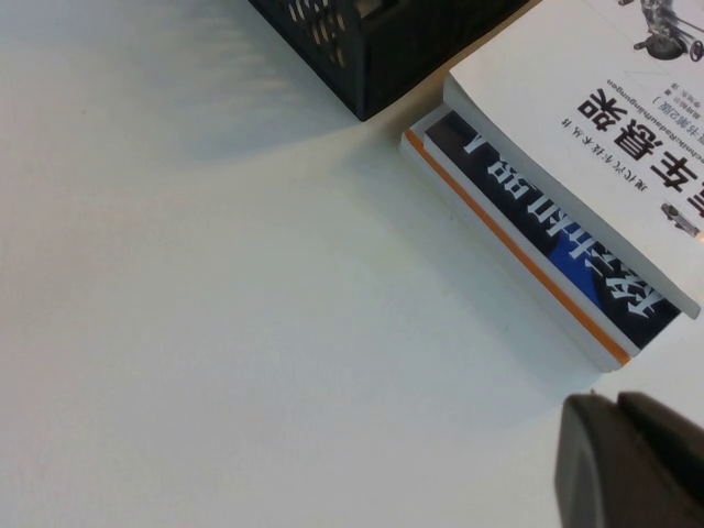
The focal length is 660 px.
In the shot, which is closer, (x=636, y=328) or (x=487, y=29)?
(x=636, y=328)

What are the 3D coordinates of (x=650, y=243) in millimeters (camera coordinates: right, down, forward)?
(157, -15, 348)

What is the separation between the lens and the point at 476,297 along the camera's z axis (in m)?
0.414

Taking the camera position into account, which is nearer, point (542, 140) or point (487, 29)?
point (542, 140)

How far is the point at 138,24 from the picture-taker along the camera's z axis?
49.7cm

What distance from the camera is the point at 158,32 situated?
493 mm

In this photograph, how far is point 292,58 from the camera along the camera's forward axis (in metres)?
0.477

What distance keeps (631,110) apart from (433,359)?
0.182m

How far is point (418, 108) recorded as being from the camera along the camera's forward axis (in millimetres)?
459

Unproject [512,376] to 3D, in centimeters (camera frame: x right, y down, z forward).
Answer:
(9.8, 6.2, 39.7)

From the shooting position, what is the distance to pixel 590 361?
398 millimetres

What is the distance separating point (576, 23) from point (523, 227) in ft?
0.420

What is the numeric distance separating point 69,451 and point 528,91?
1.117 feet

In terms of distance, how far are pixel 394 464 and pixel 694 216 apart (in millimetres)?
212

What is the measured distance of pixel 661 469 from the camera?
0.084 metres

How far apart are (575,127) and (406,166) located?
0.113m

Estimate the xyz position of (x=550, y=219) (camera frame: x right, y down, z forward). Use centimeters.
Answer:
(11.7, -3.1, 38.6)

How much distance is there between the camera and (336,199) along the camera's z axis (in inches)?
17.32

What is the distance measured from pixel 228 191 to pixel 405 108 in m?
0.135

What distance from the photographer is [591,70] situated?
388 mm
